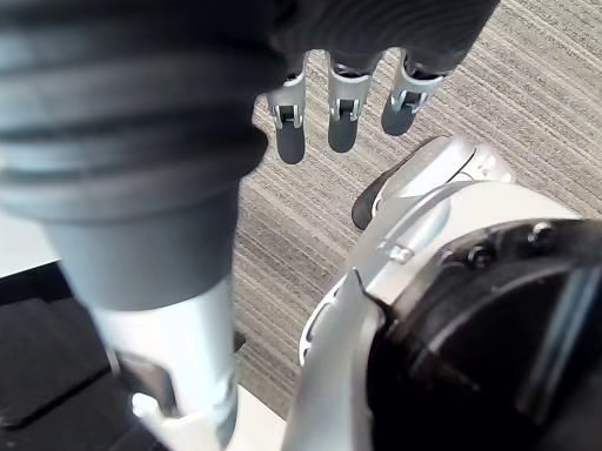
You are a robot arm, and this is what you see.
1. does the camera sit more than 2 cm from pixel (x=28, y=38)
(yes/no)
Yes.
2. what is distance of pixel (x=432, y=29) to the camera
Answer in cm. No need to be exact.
8 cm.
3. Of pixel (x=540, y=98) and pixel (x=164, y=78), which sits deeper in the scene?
Pixel (x=540, y=98).
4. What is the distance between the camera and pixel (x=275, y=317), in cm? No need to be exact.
65 cm.
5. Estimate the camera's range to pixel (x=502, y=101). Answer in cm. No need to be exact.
56 cm.
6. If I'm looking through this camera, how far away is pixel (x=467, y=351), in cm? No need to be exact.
7 cm.
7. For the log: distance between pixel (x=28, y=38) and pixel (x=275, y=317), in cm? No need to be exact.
64 cm.
